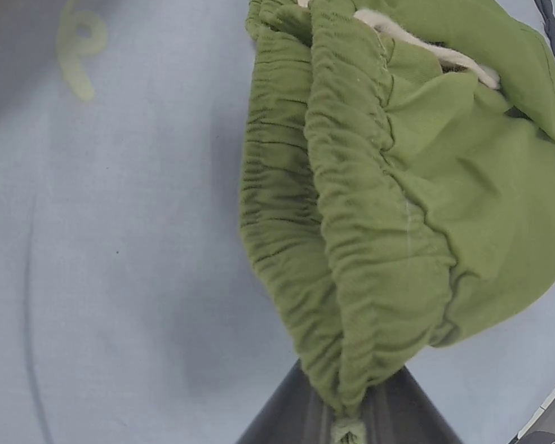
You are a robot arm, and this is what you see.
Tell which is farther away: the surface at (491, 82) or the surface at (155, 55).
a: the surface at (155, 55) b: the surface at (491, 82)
b

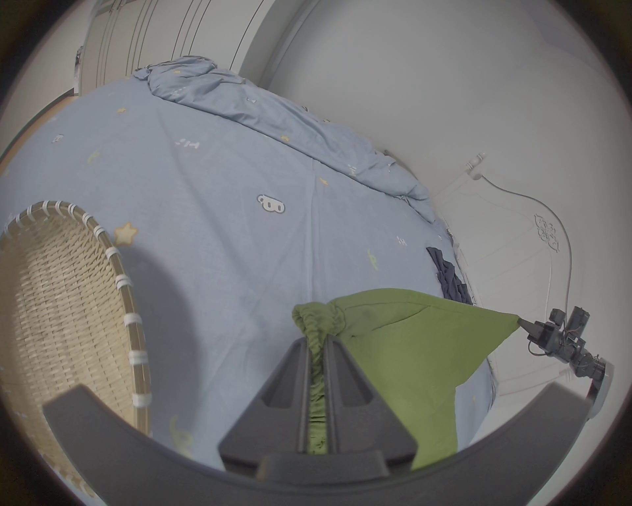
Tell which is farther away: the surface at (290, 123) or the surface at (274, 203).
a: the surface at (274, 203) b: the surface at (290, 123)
b

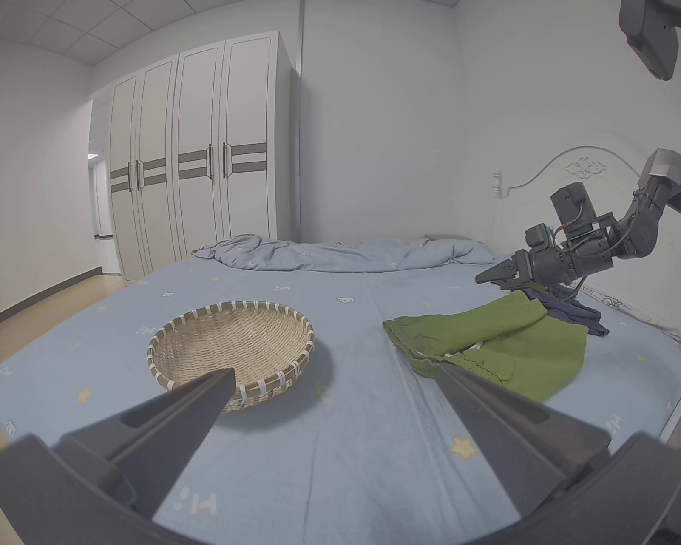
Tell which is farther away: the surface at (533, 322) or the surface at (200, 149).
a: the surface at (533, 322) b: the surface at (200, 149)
b

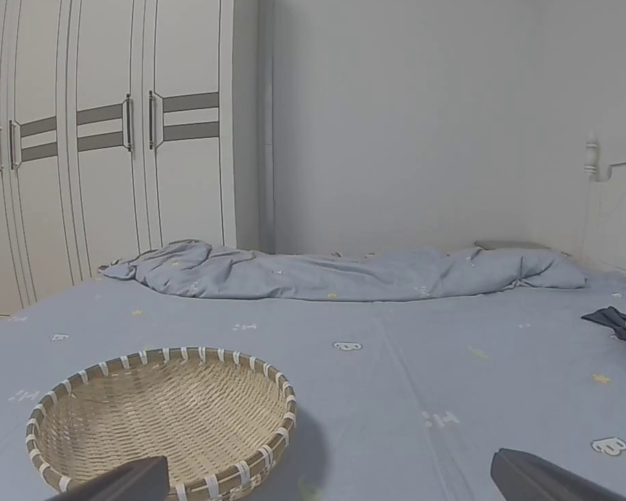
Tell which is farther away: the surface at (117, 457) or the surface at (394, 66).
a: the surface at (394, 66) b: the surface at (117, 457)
a

